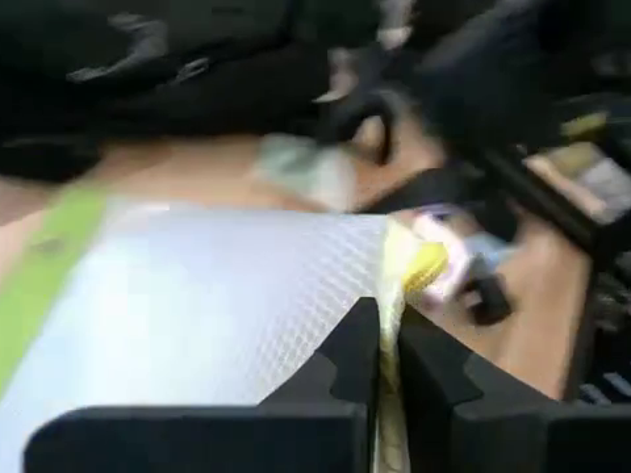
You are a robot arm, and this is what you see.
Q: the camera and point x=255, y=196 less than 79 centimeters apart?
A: yes
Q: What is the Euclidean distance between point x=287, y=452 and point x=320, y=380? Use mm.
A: They're about 29 millimeters apart.
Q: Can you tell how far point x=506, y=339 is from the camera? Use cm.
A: Looks like 38.7 centimeters.
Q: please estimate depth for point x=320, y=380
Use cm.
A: Looks like 6.4 centimeters.
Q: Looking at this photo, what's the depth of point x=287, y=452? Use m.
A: Somewhere near 0.035 meters.
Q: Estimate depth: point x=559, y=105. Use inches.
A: Looks like 7.5 inches.
